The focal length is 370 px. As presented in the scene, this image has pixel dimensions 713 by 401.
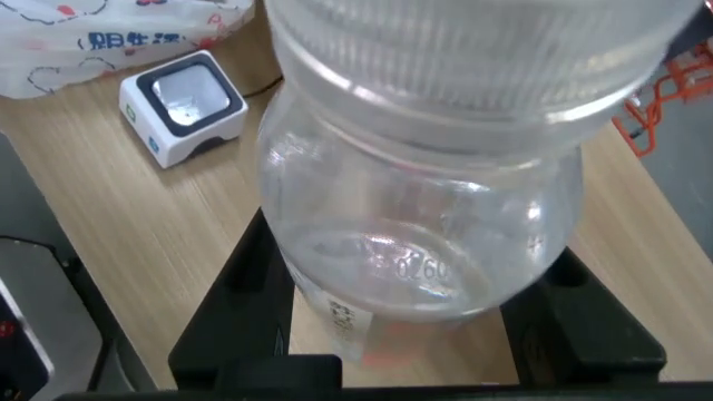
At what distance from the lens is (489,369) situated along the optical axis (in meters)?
0.539

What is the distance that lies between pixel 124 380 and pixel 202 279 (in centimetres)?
73.7

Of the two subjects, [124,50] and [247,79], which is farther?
[247,79]

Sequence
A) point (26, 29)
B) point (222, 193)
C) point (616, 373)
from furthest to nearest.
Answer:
point (222, 193) → point (26, 29) → point (616, 373)

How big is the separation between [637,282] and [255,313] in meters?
0.429

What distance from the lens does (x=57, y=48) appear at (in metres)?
0.364

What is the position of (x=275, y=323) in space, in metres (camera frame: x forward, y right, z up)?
(0.079, -0.017, -0.027)

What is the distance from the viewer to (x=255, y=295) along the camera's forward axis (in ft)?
0.270

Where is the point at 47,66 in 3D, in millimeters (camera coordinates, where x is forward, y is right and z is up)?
(375, -322, 140)

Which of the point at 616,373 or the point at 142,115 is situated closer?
the point at 616,373

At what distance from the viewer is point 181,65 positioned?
1.355ft

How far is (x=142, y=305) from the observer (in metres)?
0.377

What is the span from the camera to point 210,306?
7.9 cm

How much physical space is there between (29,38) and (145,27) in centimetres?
10.1

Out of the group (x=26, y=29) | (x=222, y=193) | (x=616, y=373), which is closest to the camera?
(x=616, y=373)

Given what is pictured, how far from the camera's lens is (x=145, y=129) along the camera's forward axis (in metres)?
0.395

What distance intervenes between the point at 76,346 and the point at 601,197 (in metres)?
1.107

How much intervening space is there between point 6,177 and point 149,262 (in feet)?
2.736

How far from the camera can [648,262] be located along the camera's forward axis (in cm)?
39.9

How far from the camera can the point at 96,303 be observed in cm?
91.8

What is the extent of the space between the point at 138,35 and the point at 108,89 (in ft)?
0.282

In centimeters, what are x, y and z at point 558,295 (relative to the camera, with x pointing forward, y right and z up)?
(7.8, 4.4, -2.1)

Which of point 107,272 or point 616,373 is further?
point 107,272
